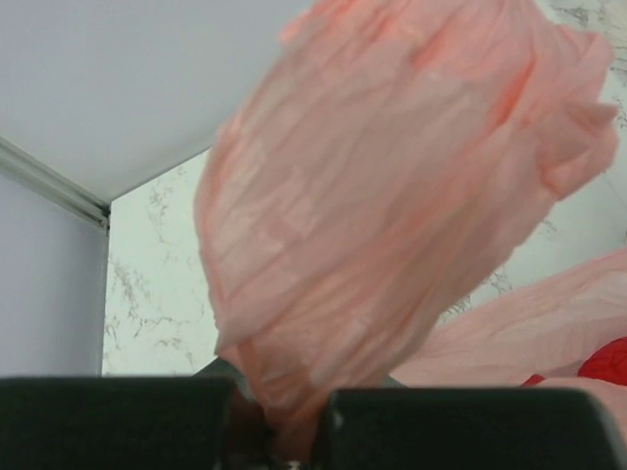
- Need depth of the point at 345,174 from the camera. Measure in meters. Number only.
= 0.078
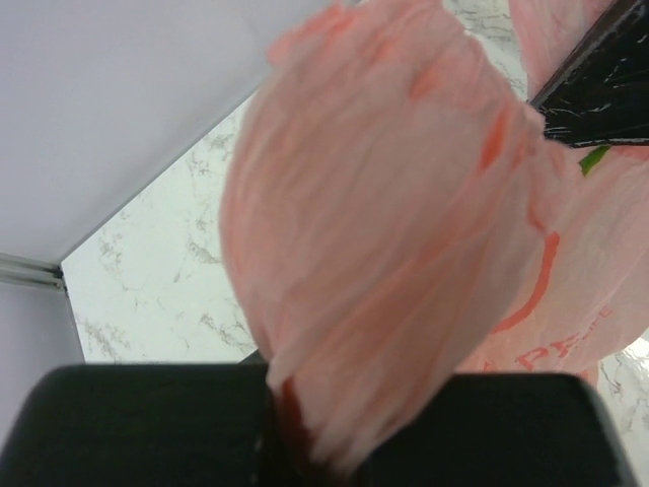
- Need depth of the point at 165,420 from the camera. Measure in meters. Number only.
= 0.031
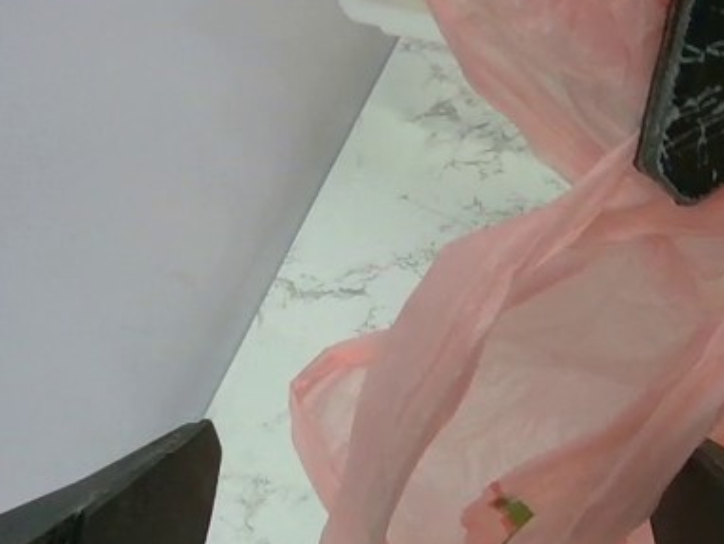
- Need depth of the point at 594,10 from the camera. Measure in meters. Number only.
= 0.115
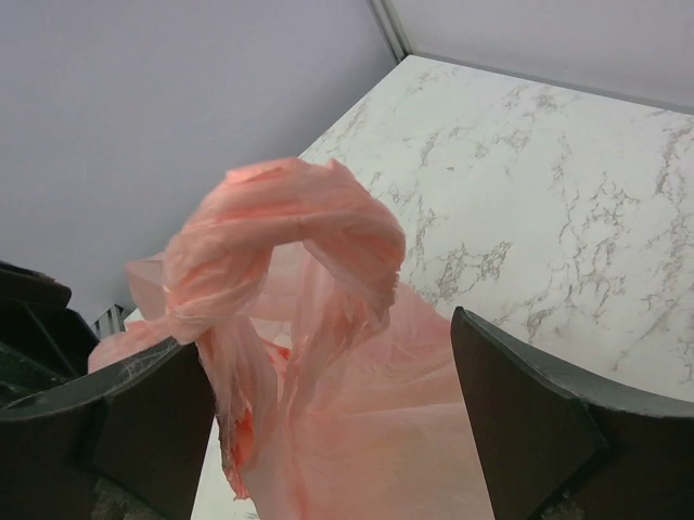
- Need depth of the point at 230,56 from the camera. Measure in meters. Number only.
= 0.678
